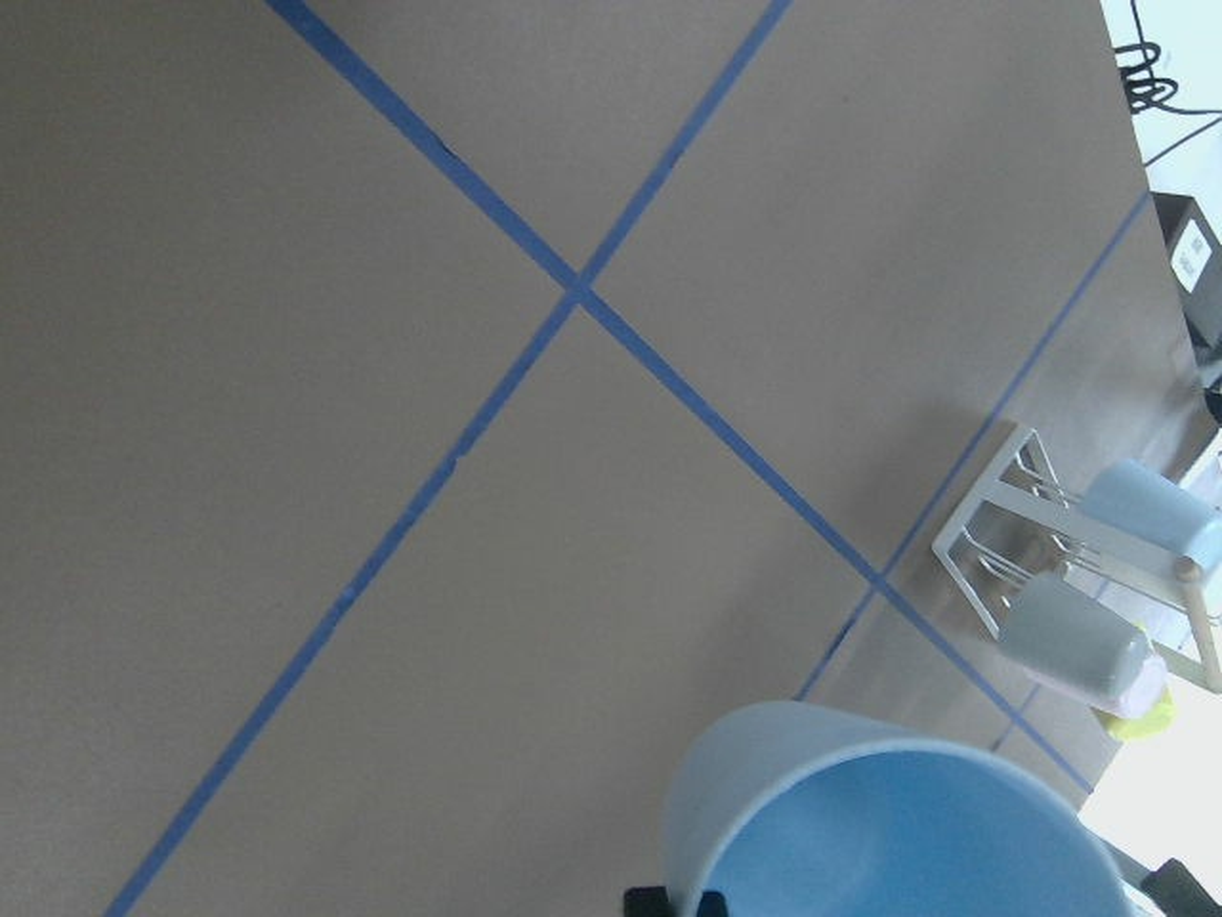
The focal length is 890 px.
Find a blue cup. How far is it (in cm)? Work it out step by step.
Position in the image: (850, 851)
Edge pixels: (667, 809), (1070, 809)
Apparent span = 1070 - 667 = 403 px
Real span: about 8.9 cm
Depth = focal length * real span / apparent span = 890 * 8.9 / 403 = 19.7 cm
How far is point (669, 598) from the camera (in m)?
0.616
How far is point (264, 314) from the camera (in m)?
0.365
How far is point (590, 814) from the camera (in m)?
0.664
